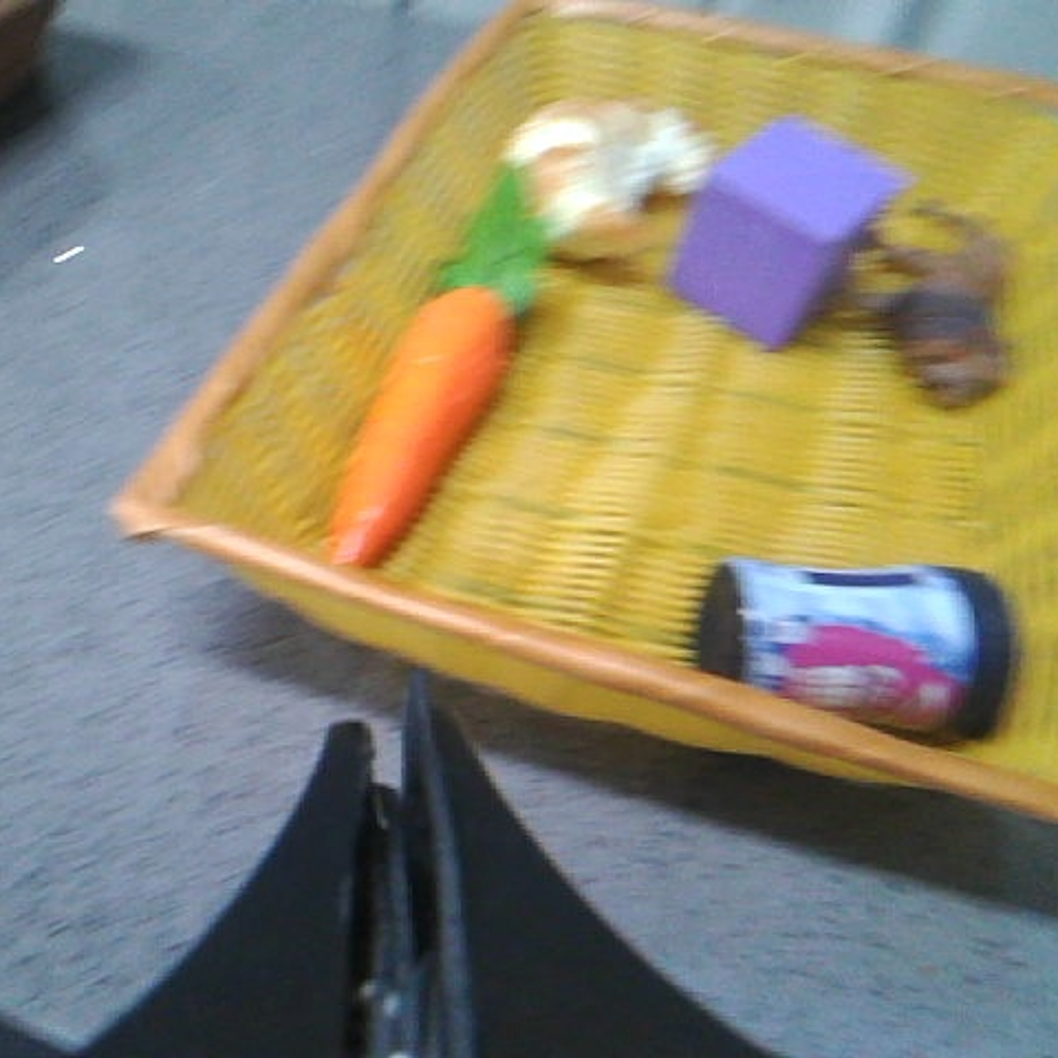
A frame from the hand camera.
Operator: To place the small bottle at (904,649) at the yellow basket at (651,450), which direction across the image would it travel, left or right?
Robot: left
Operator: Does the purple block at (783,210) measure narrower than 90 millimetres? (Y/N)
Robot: Y
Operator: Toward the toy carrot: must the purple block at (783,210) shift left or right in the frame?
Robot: left
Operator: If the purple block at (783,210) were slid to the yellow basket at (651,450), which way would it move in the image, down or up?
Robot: down
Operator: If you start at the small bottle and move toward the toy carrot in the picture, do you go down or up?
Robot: up
